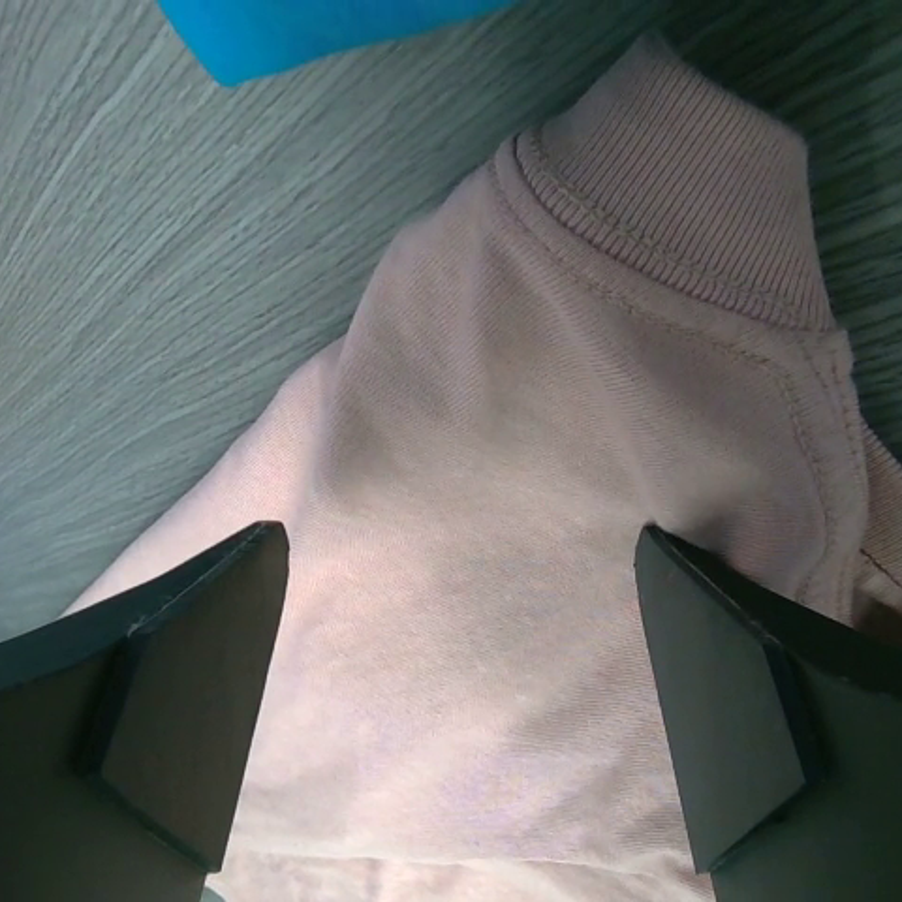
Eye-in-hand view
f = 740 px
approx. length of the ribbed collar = 43 mm
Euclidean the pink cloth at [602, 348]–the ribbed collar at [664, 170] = 27 mm
